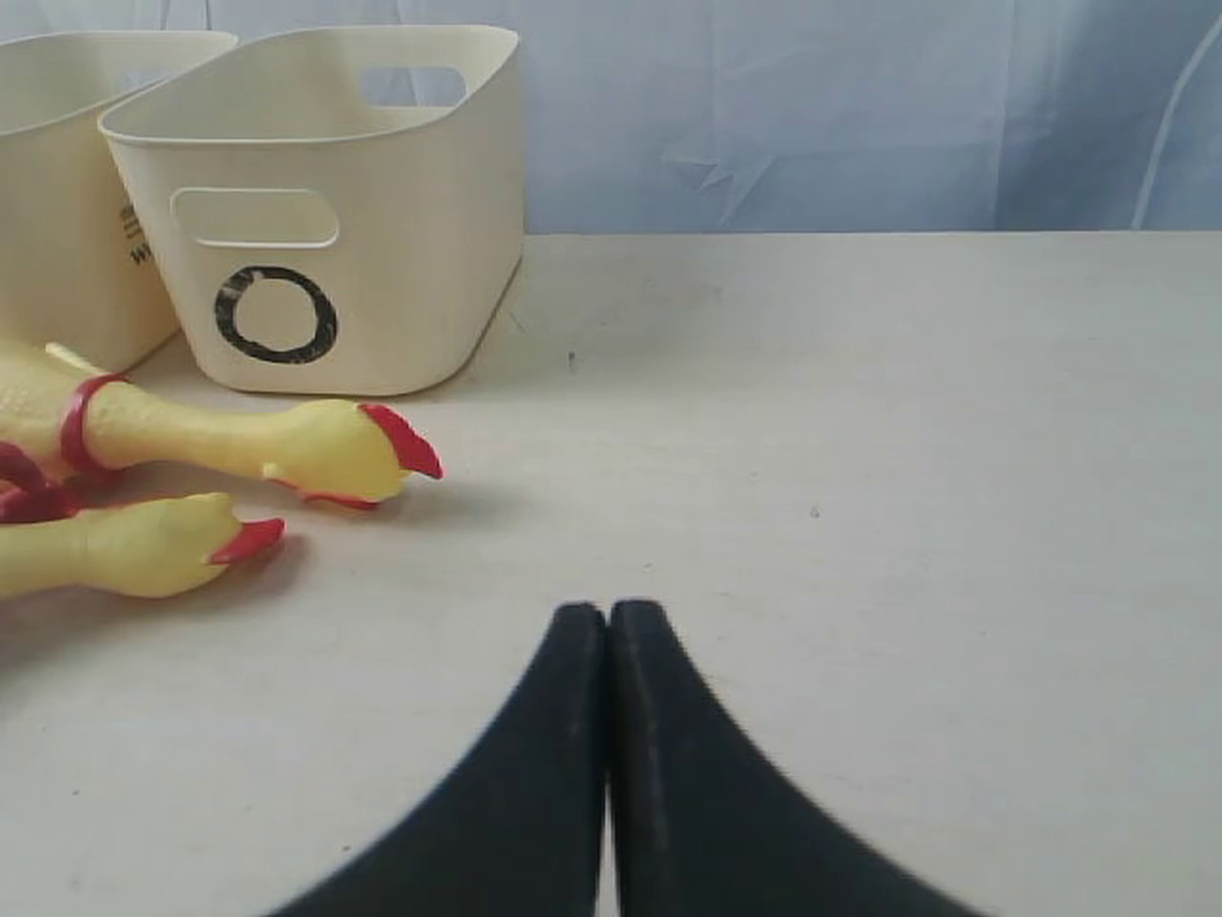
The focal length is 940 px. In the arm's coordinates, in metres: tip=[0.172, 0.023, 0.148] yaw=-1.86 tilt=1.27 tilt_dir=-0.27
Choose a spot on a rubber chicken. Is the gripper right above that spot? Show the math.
Rubber chicken: at (79, 419)
Where the gripper would land: below the image
Gap right in the image: about -0.233 m
Gap up in the image: about 0.251 m
Image right, in the arm's axes = (cos(yaw), sin(yaw)) = (cos(-1.86), sin(-1.86)) = (-0.285, -0.958)
Image up, in the arm's axes = (-sin(yaw), cos(yaw)) = (0.958, -0.285)
Move = gap right * image right + gap up * image up = -0.233 * (-0.285, -0.958) + 0.251 * (0.958, -0.285) = (0.307, 0.152) m
Target = tip + move = (0.172, 0.023) + (0.307, 0.152) = (0.479, 0.175) m
Length of the move = sqrt(0.307^2 + 0.152^2) = 0.343 m
Lined up (within 0.02 m)? 0.343 >= 0.02, so no
